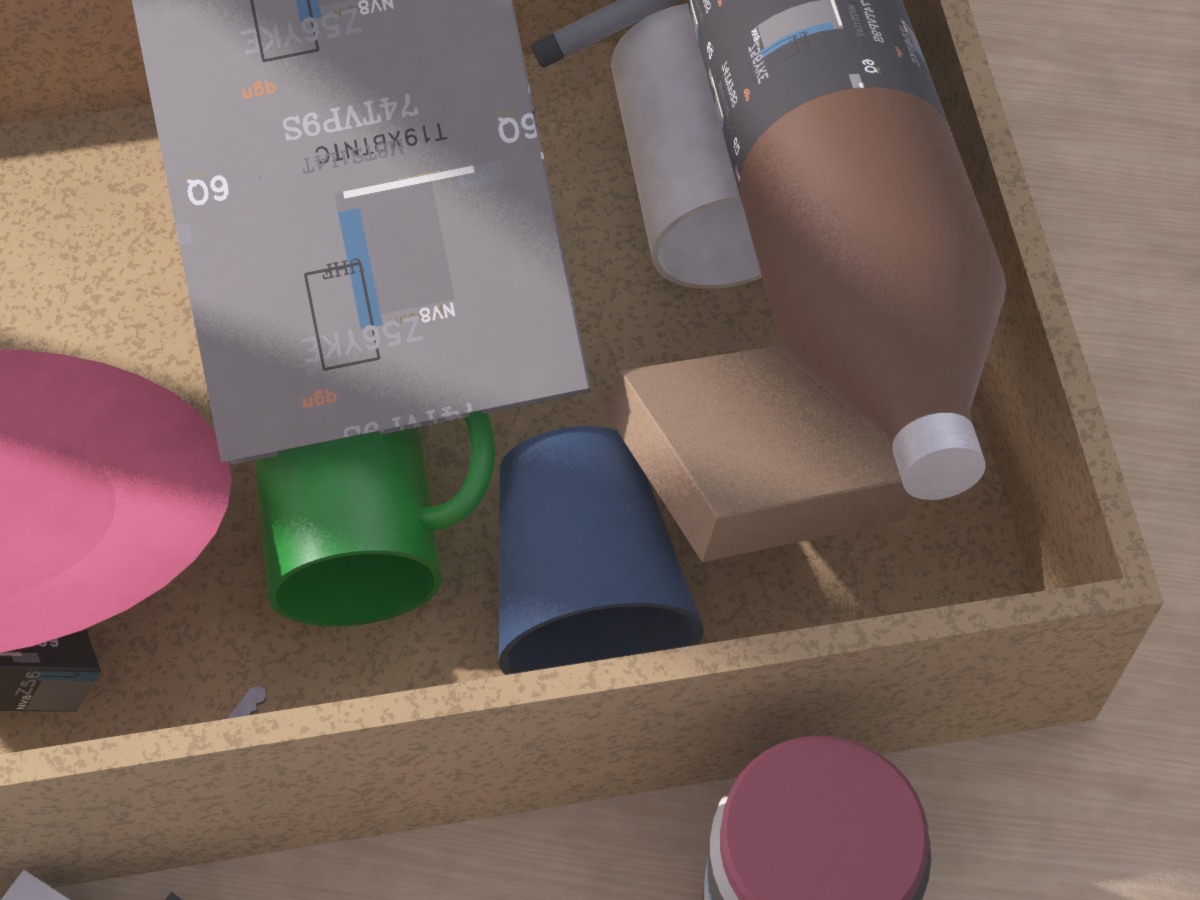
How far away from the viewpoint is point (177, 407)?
2.872 ft

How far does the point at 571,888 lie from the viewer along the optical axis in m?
0.816

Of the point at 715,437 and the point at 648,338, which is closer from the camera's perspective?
the point at 715,437

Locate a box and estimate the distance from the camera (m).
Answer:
(754, 452), 0.809 m

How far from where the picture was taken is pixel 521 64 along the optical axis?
2.702 ft

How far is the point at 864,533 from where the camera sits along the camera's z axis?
34.91 inches

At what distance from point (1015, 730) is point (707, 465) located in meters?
0.177

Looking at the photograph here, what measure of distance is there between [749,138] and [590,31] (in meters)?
0.164

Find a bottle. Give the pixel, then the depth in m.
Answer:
[860,218], 0.742 m

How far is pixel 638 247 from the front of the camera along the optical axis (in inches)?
37.75

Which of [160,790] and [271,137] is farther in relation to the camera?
[271,137]

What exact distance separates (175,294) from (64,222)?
7.0cm

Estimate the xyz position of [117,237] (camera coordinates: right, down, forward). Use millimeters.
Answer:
(-229, -101, 964)

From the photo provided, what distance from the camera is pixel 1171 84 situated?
3.303 ft

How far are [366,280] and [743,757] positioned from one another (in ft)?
0.805

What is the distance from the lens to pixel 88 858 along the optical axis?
0.793 m

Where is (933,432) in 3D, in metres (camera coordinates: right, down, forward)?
(0.118, -0.006, 0.714)

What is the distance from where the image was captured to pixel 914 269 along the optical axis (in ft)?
2.402

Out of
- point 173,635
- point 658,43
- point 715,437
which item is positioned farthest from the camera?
point 658,43
